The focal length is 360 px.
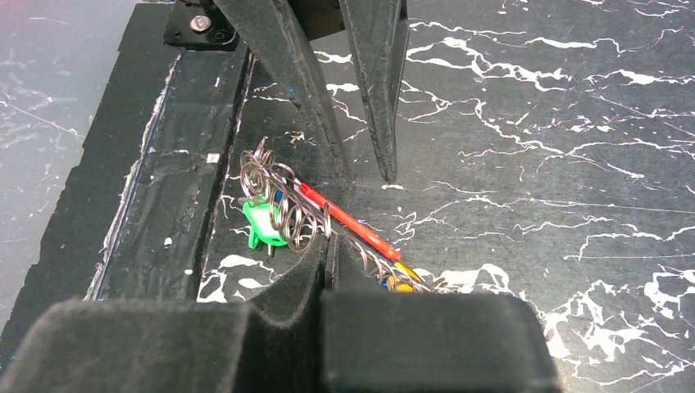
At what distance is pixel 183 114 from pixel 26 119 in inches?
5.43

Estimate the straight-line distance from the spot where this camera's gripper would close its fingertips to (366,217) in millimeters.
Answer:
119

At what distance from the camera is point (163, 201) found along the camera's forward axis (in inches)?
10.90

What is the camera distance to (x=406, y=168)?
0.921ft

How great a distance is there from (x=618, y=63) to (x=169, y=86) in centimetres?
40.5

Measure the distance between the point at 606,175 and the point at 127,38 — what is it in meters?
0.443

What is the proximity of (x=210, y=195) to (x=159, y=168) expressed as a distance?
0.051 metres

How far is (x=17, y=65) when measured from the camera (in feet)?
1.088

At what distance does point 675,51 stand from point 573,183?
0.180m

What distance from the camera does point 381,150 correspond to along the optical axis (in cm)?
13.7

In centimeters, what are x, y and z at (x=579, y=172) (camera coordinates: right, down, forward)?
(18.2, -2.2, 27.6)

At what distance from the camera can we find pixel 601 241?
255 mm

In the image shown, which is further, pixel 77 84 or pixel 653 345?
pixel 77 84

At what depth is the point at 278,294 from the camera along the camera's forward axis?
82mm

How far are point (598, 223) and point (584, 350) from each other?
9.2 cm

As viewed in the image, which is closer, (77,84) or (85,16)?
(77,84)

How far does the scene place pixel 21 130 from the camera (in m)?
0.303

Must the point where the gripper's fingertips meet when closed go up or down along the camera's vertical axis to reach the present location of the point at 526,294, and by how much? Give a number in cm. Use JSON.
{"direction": "down", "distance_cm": 4.7}

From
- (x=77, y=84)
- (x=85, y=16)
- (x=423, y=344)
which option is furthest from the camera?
(x=85, y=16)

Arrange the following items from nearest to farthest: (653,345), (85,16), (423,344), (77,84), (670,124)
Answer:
(423,344), (653,345), (670,124), (77,84), (85,16)

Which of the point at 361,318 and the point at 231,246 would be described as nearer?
the point at 361,318

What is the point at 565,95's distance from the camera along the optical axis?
0.304 meters

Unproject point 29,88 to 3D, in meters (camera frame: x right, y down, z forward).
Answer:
(-0.290, -0.101, 0.320)

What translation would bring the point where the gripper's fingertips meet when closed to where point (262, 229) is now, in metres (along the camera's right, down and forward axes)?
(-0.051, 0.003, 0.095)

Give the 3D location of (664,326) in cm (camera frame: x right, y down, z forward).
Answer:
(20.9, 8.3, 23.2)

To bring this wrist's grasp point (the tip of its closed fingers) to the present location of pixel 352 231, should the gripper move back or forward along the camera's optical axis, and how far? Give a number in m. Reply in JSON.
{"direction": "forward", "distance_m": 0.111}

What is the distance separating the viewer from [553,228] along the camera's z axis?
259 mm
